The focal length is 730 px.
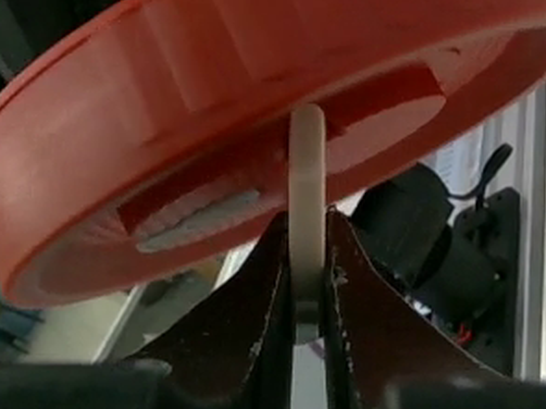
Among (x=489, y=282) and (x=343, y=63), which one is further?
(x=489, y=282)

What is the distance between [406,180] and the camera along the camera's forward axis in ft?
1.649

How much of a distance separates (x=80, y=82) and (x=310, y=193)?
0.040 m

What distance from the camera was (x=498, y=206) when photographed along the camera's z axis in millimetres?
601

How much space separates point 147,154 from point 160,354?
0.076 ft

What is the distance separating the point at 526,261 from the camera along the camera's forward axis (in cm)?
55.3

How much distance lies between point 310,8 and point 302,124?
33 mm

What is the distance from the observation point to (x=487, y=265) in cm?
54.8

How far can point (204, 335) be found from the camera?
8.8cm

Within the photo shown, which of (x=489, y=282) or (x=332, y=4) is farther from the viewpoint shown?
(x=489, y=282)

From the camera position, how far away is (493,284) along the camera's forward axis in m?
0.545

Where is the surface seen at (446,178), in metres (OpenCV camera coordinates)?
(0.174, -0.026, 0.718)

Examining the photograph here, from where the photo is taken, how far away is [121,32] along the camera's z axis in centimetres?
8.6

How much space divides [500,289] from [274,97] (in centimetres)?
49.8

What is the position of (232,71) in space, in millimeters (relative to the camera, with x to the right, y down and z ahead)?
(-5, -15, 82)

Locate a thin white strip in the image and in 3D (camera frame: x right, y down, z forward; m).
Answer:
(308, 160), at (0.006, -0.007, 0.113)

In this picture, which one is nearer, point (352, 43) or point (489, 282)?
point (352, 43)

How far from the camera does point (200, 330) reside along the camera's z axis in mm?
90
